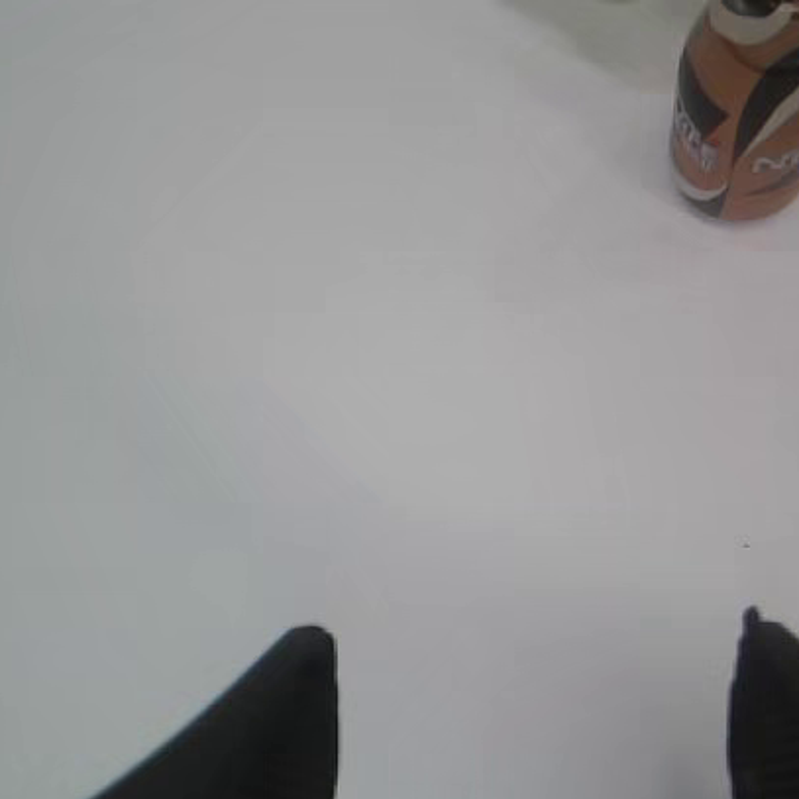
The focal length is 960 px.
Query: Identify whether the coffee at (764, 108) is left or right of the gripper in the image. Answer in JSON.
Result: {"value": "right"}
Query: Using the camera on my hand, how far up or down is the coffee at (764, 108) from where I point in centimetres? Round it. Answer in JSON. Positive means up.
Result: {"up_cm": 6}
